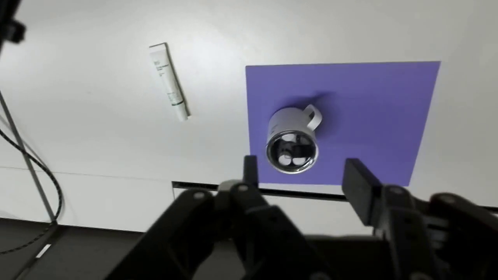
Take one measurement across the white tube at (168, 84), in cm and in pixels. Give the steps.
Real size ≈ 14.1 cm
Edges: (156, 45), (180, 120)
Size in the image = sqrt((180 - 156)^2 + (120 - 45)^2) = 79 px
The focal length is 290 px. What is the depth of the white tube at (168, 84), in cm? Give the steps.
Depth = focal length * real size / size in the image = 290 * 14.1 / 79 = 51.8 cm
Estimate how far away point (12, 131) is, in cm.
62.6
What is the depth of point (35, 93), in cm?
57.5
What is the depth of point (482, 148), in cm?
53.9
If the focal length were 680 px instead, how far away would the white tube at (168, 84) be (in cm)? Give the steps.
Depth = focal length * real size / size in the image = 680 * 14.1 / 79 = 121.4 cm
